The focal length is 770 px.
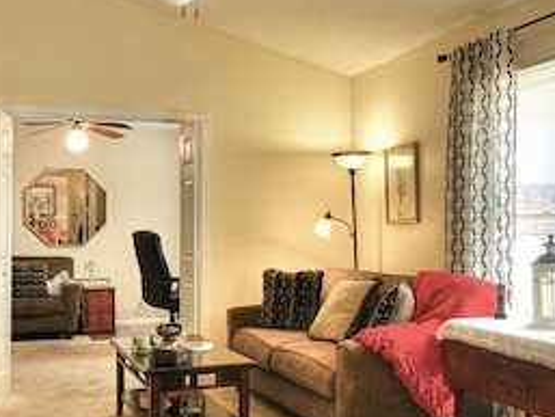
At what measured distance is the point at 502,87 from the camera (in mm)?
4242

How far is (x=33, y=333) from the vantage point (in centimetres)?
810

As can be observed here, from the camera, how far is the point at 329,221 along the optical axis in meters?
5.87

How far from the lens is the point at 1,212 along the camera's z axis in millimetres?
5202

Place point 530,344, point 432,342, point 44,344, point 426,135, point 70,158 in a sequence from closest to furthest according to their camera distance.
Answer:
1. point 530,344
2. point 432,342
3. point 426,135
4. point 44,344
5. point 70,158

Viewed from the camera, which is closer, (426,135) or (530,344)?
(530,344)

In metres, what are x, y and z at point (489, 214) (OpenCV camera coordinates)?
(1.20, 0.04, 4.34)

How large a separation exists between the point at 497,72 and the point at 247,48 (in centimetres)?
232

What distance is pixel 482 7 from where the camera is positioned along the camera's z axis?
14.8 feet

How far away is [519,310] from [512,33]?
5.03ft

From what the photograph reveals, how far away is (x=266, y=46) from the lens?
19.7 ft

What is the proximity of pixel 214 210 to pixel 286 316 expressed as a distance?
1027 mm

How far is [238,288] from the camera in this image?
595 cm

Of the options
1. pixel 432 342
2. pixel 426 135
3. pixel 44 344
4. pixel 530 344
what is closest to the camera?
pixel 530 344

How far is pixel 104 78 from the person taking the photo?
559 centimetres

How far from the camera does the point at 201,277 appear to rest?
5.81 m

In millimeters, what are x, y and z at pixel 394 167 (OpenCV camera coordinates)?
(847, -297, 5575)

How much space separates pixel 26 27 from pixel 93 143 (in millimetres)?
3927

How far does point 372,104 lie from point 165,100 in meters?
1.58

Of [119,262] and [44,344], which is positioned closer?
[44,344]

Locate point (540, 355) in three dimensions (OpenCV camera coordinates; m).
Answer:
(1.08, 0.60, 3.14)

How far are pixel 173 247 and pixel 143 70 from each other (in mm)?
4264

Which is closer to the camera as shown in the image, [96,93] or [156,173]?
[96,93]
